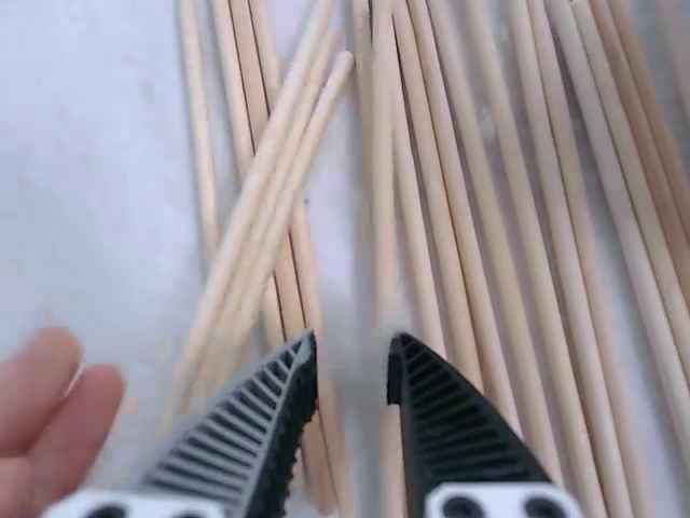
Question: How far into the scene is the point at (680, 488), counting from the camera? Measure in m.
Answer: 0.128 m.

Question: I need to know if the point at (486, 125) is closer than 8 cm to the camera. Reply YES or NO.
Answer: NO

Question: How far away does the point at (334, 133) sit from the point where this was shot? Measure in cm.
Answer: 15.2 cm from the camera.

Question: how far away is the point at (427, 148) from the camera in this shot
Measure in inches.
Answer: 5.8 in from the camera.

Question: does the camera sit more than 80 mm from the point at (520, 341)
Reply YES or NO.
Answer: YES

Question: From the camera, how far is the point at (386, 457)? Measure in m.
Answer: I'd estimate 0.134 m.

